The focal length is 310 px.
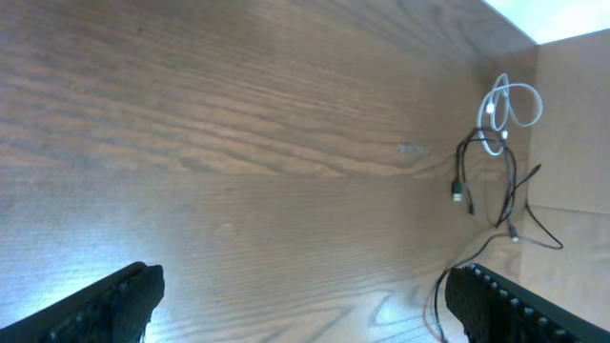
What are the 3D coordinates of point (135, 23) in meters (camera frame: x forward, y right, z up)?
(0.252, -0.141, 0.122)

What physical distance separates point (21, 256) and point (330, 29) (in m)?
0.364

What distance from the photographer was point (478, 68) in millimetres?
603

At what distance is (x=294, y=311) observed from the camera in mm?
367

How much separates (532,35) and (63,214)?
3.160 ft

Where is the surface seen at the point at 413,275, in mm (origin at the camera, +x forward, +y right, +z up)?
(510, 175, -172)

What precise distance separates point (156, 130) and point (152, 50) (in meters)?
0.067

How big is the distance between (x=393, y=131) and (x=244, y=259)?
278 mm

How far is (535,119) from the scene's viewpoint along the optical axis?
0.786 meters

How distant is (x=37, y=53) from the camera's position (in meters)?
0.217

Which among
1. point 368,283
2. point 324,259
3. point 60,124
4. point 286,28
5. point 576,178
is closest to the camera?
point 60,124

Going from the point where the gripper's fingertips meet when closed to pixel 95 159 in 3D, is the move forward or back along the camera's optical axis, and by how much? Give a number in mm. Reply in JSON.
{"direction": "forward", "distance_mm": 145}

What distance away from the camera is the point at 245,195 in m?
0.320

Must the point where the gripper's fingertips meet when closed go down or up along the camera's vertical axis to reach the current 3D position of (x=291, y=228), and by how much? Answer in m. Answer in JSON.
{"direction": "down", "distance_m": 0.031}

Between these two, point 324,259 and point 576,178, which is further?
point 576,178

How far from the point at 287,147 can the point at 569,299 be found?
811 mm

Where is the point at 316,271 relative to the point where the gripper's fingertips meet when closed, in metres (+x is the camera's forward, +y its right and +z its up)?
(0.289, 0.013, -0.089)

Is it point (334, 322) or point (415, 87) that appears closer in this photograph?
point (334, 322)

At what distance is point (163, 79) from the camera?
0.267m

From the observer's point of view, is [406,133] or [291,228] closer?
[291,228]

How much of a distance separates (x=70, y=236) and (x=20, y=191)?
0.045 m

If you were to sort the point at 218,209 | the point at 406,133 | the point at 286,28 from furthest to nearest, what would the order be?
the point at 406,133 → the point at 286,28 → the point at 218,209

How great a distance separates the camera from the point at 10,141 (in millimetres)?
212

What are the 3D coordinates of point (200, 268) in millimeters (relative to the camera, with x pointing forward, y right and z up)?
(296, -102, -93)

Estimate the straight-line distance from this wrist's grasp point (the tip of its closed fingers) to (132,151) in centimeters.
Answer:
22.2

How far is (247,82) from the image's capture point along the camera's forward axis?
31.4 cm

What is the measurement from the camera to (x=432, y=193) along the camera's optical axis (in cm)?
52.8
